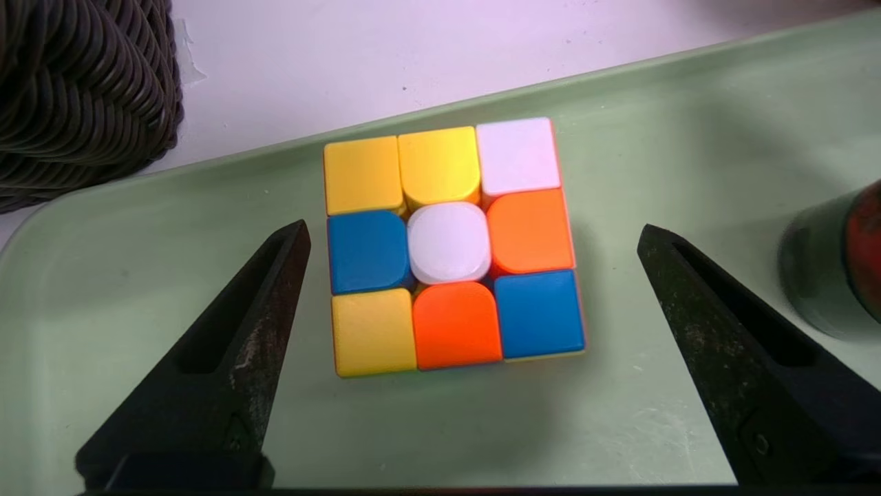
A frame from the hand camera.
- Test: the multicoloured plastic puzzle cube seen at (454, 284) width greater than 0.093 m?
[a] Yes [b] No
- [b]
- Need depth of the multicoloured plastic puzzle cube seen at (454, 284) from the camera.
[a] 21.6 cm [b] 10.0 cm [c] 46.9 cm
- [b]
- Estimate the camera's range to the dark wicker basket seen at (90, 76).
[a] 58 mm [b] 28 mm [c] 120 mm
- [c]
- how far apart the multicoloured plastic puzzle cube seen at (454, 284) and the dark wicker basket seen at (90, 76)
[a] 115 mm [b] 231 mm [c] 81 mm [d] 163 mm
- [a]
